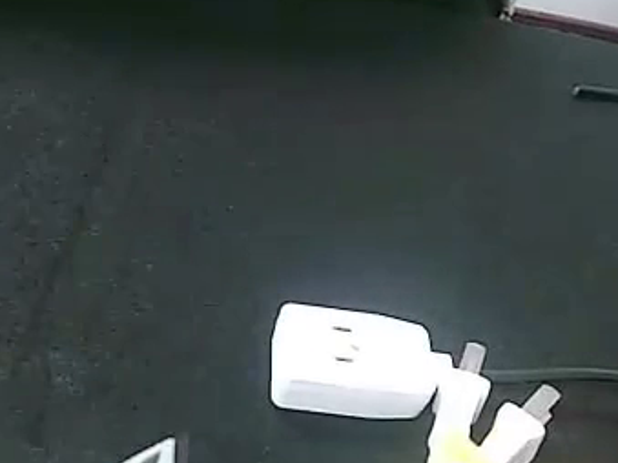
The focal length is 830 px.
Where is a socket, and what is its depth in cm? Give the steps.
Pixel: (350, 365)
Opposite edges: (271, 354), (442, 375)
Apparent size = √((442 - 271)² + (375 - 354)²) = 172 px
Real size ≈ 5.3 cm
Distance = focal length · real size / apparent size = 830 · 5.3 / 172 = 25.6 cm
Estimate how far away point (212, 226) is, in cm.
30.3
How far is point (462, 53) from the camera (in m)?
0.391
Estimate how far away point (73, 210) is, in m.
0.300
